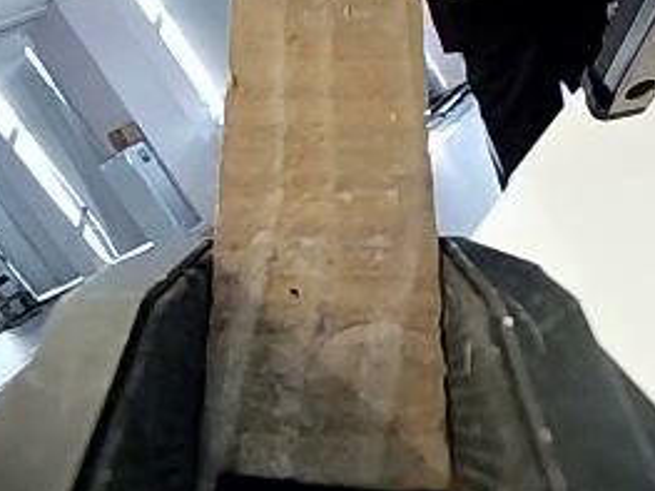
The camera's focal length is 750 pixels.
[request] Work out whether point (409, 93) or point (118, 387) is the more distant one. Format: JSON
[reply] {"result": "point (409, 93)"}
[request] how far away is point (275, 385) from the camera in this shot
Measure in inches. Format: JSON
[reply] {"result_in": 3.4}
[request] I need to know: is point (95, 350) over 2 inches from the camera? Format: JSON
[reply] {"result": true}
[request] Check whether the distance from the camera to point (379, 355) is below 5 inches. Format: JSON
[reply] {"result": true}
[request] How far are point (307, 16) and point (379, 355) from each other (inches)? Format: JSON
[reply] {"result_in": 2.0}
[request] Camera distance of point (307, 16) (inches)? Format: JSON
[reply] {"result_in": 4.3}
